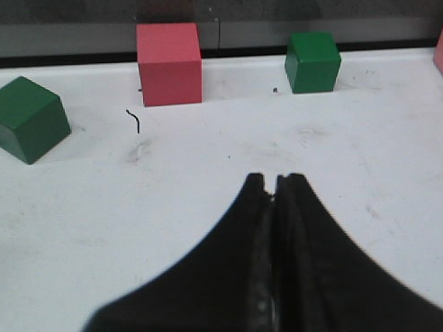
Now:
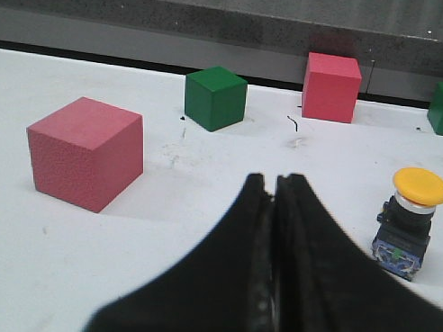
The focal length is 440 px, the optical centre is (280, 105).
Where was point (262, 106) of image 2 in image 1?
[92, 102]
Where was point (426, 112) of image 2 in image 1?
[283, 61]
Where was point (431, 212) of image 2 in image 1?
hidden
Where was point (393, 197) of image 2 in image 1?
hidden
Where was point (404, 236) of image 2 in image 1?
hidden
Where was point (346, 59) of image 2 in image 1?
[183, 28]
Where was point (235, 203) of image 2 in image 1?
on the gripper
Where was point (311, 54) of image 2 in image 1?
[139, 28]
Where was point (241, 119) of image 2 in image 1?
[68, 132]
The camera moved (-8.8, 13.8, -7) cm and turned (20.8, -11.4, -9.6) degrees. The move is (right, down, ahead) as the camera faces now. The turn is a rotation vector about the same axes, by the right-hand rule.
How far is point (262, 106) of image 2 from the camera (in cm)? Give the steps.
Same point in image 1: (92, 102)
Lens distortion: small
Corrected for the turn = (92, 102) rotated by (-20.8, 11.4, 9.6) degrees = (172, 238)
Shift in y = 238 - 106 = 132 px
Pixels from centre = 238 - 105 = 133 px
Depth = (focal length · move down - pixels from centre · move ahead) / shift = (440 · 13.8 - 133 · (-7)) / 132 = (6072 - (-931)) / 132 = 7003 / 132 = 53.1 cm
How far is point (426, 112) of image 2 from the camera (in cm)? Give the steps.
Same point in image 1: (283, 61)
Lens distortion: small
Corrected for the turn = (283, 61) rotated by (-20.8, 11.4, 9.6) degrees = (368, 233)
Shift in y = 233 - 112 = 121 px
Pixels from centre = 233 - 105 = 128 px
Depth = (focal length · move down - pixels from centre · move ahead) / shift = (440 · 13.8 - 128 · (-7)) / 121 = (6072 - (-896)) / 121 = 6968 / 121 = 57.6 cm
